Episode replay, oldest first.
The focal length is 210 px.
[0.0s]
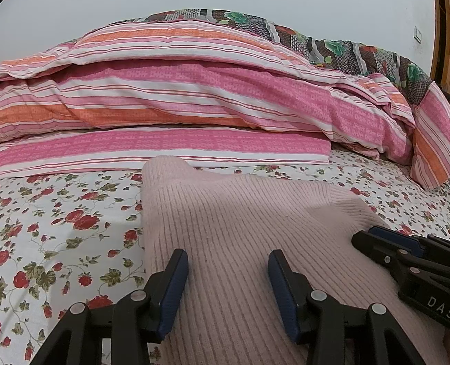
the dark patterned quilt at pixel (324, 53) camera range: 455 millimetres
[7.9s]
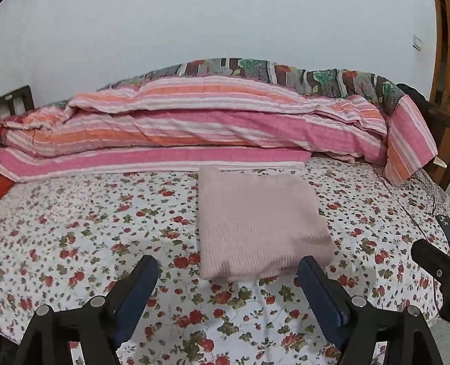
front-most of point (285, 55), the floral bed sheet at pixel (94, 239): the floral bed sheet at pixel (94, 239)
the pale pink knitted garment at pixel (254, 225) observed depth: 311 millimetres
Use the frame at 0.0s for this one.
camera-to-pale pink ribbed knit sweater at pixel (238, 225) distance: 147 millimetres
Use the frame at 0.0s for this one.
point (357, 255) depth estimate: 128 millimetres
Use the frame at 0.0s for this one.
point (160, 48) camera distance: 270 millimetres
